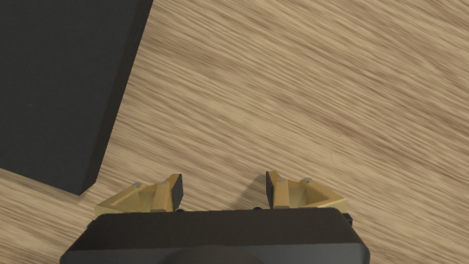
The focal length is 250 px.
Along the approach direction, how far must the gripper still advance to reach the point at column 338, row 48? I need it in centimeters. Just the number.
0.7
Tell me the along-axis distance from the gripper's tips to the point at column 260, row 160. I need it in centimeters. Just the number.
0.7
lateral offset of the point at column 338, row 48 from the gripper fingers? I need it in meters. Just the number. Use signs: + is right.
+0.070
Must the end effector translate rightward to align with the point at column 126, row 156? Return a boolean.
false
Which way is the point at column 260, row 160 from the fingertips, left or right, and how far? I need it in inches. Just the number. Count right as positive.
+1.0
